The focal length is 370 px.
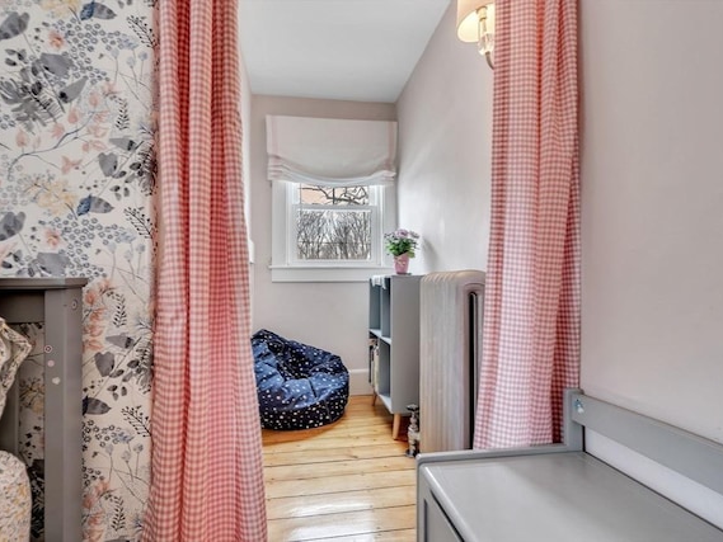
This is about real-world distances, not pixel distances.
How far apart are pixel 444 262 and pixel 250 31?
1724 millimetres

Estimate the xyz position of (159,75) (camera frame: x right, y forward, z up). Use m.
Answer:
(-0.48, 0.85, 0.46)

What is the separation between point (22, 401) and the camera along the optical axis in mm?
789

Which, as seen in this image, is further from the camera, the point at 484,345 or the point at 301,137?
the point at 301,137

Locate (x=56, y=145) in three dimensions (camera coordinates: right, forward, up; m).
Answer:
(-0.70, 0.82, 0.29)

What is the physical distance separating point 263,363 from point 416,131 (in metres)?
1.87

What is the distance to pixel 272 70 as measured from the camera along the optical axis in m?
2.51

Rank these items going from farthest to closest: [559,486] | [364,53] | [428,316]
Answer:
[364,53] → [428,316] → [559,486]

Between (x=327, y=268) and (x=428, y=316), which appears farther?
(x=327, y=268)

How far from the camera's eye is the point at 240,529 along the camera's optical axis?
87 centimetres

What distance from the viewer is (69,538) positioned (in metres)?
0.72

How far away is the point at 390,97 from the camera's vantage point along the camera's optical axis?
2905mm

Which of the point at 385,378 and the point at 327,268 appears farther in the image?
the point at 327,268

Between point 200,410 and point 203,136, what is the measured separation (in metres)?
0.61

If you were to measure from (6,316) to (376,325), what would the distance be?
2.11 meters

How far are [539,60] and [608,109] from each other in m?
0.21

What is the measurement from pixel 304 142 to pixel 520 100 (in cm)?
214

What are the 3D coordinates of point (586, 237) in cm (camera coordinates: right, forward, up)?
(55, 91, 8)

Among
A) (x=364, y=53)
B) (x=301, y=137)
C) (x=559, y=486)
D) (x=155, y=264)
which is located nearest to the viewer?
(x=559, y=486)

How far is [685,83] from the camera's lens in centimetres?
68

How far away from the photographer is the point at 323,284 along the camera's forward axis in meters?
2.91

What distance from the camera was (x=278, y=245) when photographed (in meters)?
2.86

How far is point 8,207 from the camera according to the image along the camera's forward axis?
0.80 m
